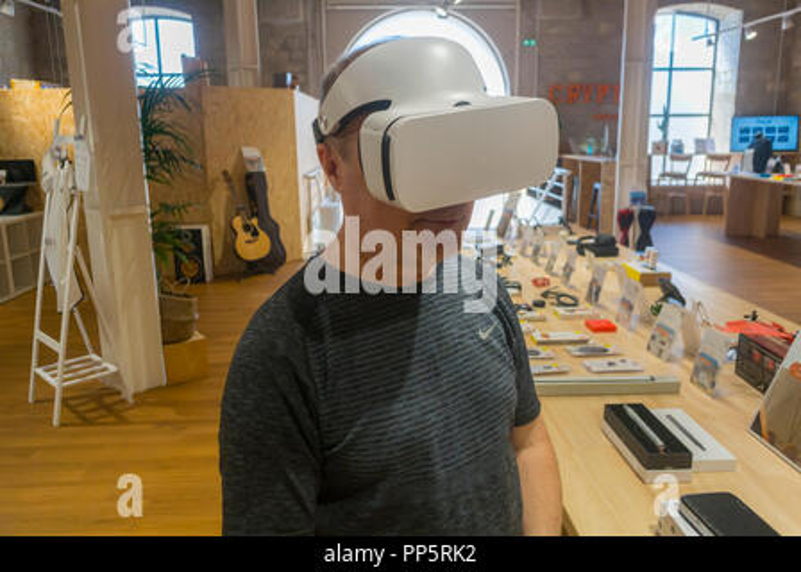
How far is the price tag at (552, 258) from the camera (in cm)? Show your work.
Edge pixels: (558, 241), (547, 274)
Physical size ≈ 16.8 cm
Size in the image = √((558 − 547)² + (274 − 241)²) = 35 px
Focal length ≈ 610 px
Depth = focal length × physical size / size in the image = 610 × 16.8 / 35 = 292.8 cm
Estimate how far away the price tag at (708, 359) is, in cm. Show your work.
Edge pixels: (718, 328), (703, 389)
Physical size ≈ 15.9 cm
Size in the image = √((718 − 703)² + (389 − 328)²) = 63 px
Depth = focal length × physical size / size in the image = 610 × 15.9 / 63 = 154.0 cm
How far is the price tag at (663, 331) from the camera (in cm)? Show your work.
Edge pixels: (675, 303), (661, 359)
Physical size ≈ 16.6 cm
Size in the image = √((675 − 661)² + (359 − 303)²) = 58 px
Depth = focal length × physical size / size in the image = 610 × 16.6 / 58 = 174.6 cm
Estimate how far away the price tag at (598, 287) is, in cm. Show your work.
Edge pixels: (601, 265), (590, 304)
Physical size ≈ 16.3 cm
Size in the image = √((601 − 590)² + (304 − 265)²) = 41 px
Depth = focal length × physical size / size in the image = 610 × 16.3 / 41 = 242.5 cm
